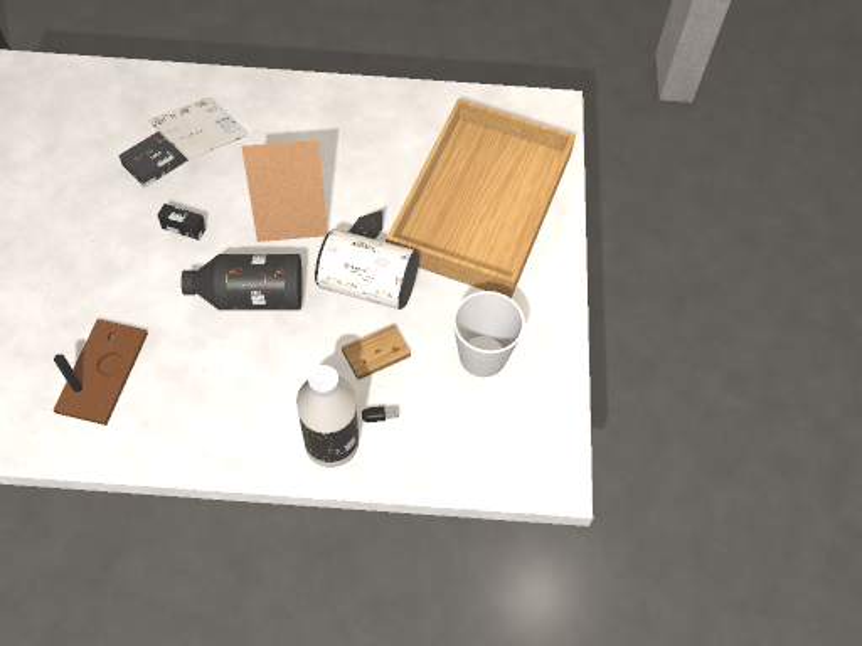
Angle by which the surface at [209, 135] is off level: 14°
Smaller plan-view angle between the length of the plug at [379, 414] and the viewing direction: 79°
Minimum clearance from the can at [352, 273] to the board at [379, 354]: 1.8 centimeters
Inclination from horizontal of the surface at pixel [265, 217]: 75°
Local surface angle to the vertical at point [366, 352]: 89°
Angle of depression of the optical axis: 59°
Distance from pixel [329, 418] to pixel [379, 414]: 12.6 centimeters
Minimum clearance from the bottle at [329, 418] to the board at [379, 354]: 5.2 centimeters
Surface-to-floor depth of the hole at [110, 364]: 0.7 centimeters
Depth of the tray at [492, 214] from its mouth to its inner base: 3.3 centimeters
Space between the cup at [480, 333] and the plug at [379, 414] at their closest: 9.3 centimeters
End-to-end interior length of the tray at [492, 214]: 24.1 centimeters
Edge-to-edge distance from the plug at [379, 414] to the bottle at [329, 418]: 1.1 centimeters
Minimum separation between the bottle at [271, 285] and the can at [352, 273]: 1.8 centimeters
